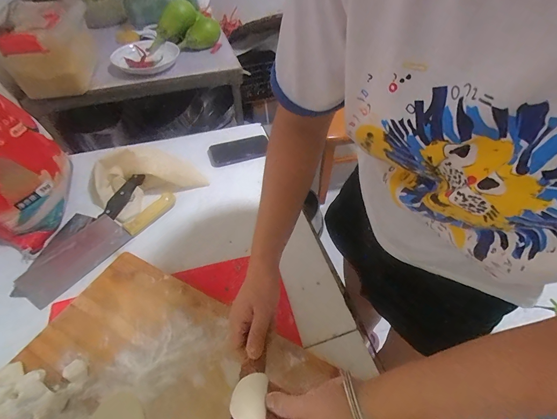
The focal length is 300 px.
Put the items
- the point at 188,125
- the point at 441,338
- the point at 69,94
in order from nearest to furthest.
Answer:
the point at 441,338, the point at 69,94, the point at 188,125

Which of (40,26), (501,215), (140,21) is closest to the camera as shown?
(501,215)

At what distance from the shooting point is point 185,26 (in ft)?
3.258

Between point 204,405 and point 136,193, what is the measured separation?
17.62 inches

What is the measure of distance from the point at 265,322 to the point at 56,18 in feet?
3.237

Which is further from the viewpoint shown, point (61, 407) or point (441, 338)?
point (441, 338)

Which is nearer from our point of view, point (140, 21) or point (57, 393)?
point (57, 393)

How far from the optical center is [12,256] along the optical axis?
56.9cm

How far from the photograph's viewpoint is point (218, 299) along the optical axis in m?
0.488

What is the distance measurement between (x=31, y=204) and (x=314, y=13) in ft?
1.905

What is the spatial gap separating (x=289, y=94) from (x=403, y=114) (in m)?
0.150

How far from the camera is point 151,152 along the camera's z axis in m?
0.687

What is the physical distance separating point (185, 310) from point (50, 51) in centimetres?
76.5

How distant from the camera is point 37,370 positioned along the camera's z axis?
1.366ft

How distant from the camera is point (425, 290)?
54.1 cm

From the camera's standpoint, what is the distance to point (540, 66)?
0.166 meters

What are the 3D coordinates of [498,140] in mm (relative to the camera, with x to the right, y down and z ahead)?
(162, -50, 214)

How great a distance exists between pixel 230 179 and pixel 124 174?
22.8 centimetres

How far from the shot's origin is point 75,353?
17.10 inches

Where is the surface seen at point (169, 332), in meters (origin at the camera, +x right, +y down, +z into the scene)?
(-0.162, 0.184, 0.451)

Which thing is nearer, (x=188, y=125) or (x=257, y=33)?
(x=188, y=125)

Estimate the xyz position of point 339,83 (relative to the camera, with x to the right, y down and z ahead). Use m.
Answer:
(0.062, -0.126, 0.302)

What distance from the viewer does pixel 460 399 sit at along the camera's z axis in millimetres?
271
